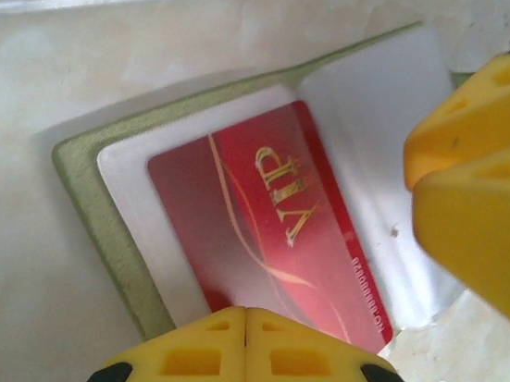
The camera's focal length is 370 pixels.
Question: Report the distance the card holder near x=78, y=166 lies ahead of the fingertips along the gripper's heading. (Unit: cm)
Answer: 1.2 cm.

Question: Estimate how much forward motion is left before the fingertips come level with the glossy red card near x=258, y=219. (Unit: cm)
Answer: 1.7 cm.

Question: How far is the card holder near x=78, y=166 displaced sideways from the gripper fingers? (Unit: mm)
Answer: Left: 41 mm.

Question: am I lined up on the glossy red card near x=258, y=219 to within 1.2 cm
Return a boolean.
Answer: False

